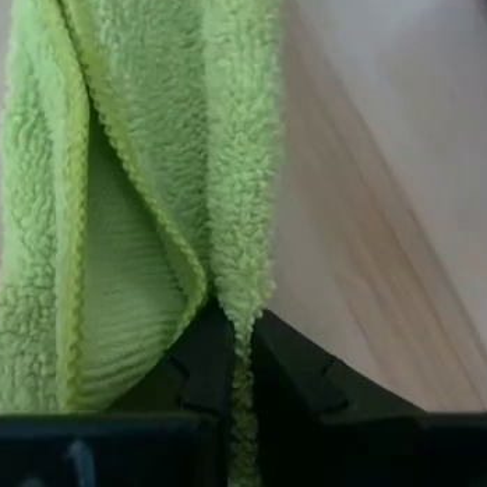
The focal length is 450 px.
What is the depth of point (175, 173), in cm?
11.1
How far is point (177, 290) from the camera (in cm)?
10.8
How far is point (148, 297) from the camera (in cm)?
10.6
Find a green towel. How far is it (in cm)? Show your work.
Pixel: (141, 131)
Endpoints: (3, 209), (271, 234)
Size in the image = sqrt((271 - 3)^2 + (234 - 209)^2) = 269 px
True size ≈ 6.2 cm
Depth = focal length * true size / size in the image = 450 * 6.2 / 269 = 10.4 cm
